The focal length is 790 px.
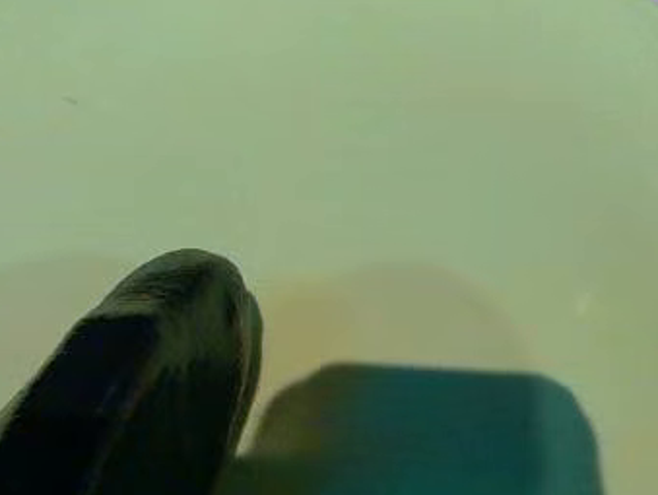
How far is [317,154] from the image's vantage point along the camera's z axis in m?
0.136

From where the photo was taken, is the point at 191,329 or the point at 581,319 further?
the point at 581,319

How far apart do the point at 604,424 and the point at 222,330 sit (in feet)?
0.182

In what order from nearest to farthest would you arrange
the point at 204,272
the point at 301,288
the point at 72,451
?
1. the point at 72,451
2. the point at 204,272
3. the point at 301,288

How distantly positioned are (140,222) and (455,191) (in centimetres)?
5.2

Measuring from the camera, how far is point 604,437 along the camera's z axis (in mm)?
106

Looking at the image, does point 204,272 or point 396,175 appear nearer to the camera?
point 204,272

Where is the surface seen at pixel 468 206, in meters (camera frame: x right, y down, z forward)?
(0.024, -0.007, 0.132)

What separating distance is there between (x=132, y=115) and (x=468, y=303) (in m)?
0.063

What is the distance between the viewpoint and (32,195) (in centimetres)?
12.0

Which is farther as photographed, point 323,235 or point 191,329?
point 323,235

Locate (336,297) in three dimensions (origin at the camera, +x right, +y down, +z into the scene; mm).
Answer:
(1, 7, 118)

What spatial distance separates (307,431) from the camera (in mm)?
105

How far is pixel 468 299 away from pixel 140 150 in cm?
5.7

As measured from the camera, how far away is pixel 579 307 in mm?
120

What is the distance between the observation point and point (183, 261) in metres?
0.097

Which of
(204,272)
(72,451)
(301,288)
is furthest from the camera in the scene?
(301,288)

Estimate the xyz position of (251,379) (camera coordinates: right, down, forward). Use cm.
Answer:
(-1.0, 1.7, 10.6)

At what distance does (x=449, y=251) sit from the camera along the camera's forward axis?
0.411 feet

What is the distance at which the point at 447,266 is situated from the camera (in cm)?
12.3

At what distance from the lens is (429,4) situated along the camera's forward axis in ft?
0.539
